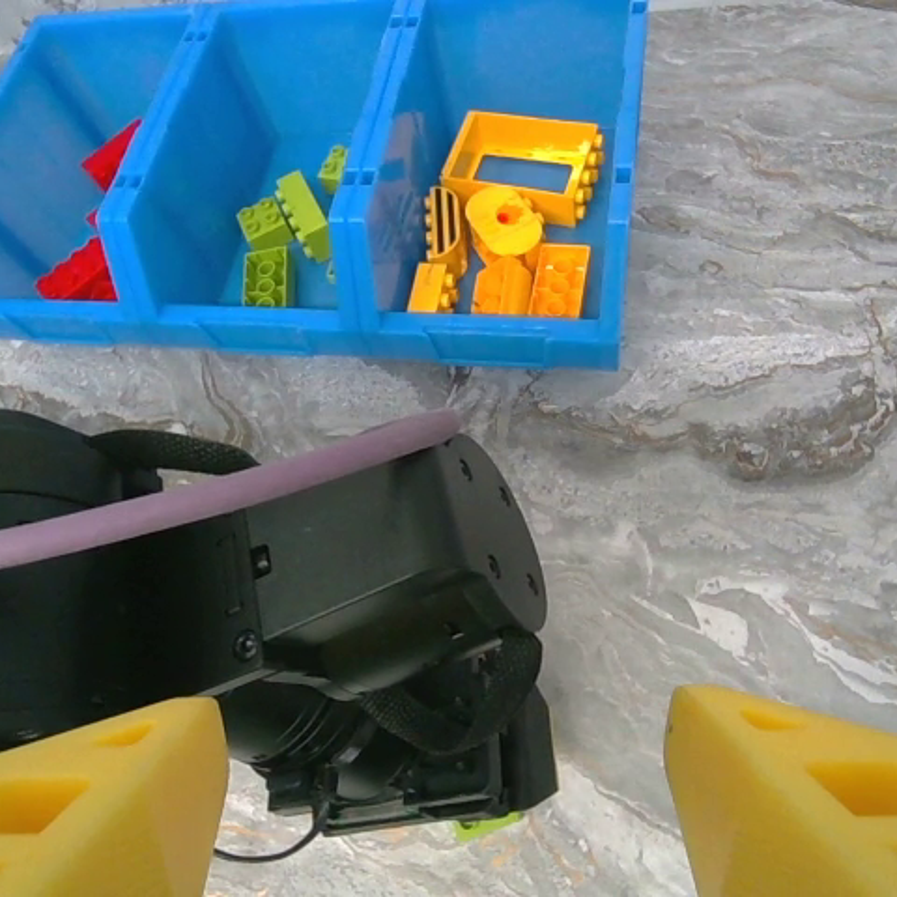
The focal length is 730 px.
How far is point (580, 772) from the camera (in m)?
0.36
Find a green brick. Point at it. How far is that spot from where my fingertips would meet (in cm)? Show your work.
Where the fingertips would meet: pixel (444, 725), depth: about 9.3 cm
Green brick: pixel (307, 219), depth: about 51.0 cm
Forward = object depth - fingertip depth = 51.0 - 9.3 = 41.7 cm
Right of the fingertips: about -9.1 cm
Down from the fingertips: about -19.6 cm
Straight-line distance = sqrt(forward^2 + right^2 + down^2) = sqrt(41.7^2 + (-9.1)^2 + (-19.6)^2) = 47.0 cm
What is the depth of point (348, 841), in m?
0.37
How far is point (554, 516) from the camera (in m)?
0.42
